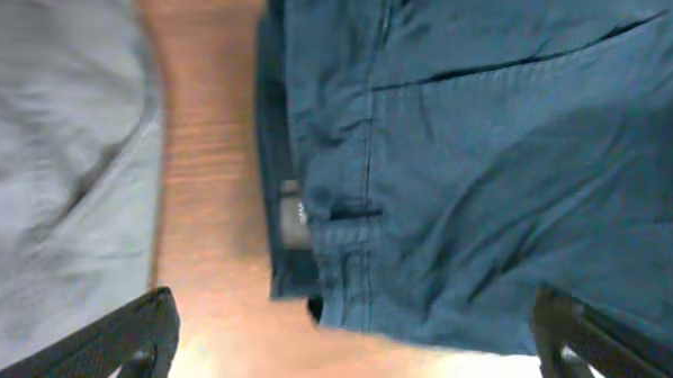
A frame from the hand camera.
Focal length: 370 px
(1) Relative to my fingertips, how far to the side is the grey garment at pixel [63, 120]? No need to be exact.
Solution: 16 centimeters to the left.
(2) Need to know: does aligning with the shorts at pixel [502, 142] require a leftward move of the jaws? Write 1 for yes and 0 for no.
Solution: 0
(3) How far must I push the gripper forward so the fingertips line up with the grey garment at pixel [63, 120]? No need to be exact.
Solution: Around 12 centimeters.
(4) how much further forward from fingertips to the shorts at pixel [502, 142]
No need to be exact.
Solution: Around 16 centimeters.
